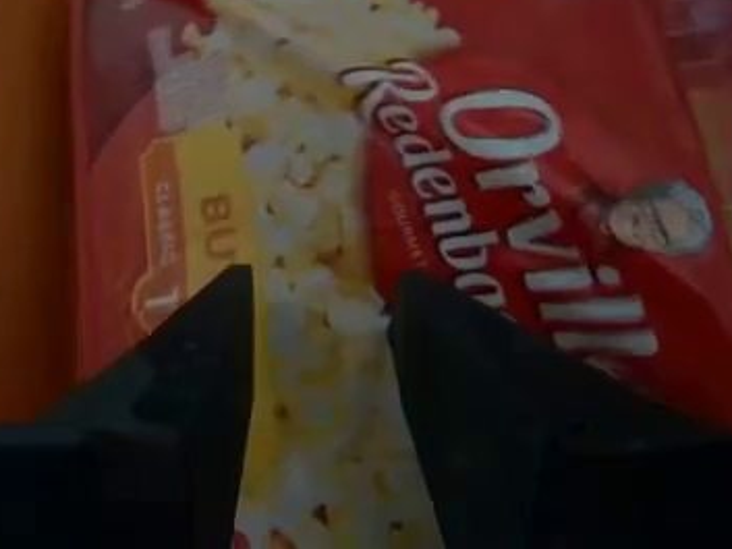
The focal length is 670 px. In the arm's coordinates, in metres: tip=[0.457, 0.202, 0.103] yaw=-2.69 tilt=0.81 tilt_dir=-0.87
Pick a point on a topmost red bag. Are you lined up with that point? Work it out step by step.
Topmost red bag: pixel (434, 199)
Spot straight below the gripper: (334, 302)
Offset right in the image ≈ 0.018 m
Offset up in the image ≈ 0.016 m
Image right, in the arm's axes = (cos(yaw), sin(yaw)) = (cos(-2.69), sin(-2.69)) = (-0.900, -0.436)
Image up, in the arm's axes = (-sin(yaw), cos(yaw)) = (0.436, -0.900)
Move = offset right × image right + offset up × image up = 0.018 × (-0.900, -0.436) + 0.016 × (0.436, -0.900) = (-0.009, -0.022) m
New position = tip + move = (0.457, 0.202) + (-0.009, -0.022) = (0.448, 0.180) m
Distance to move = √((-0.009)² + (-0.022)²) = 0.024 m
Lined up (within 0.02 m)? 0.024 ≥ 0.02, so no
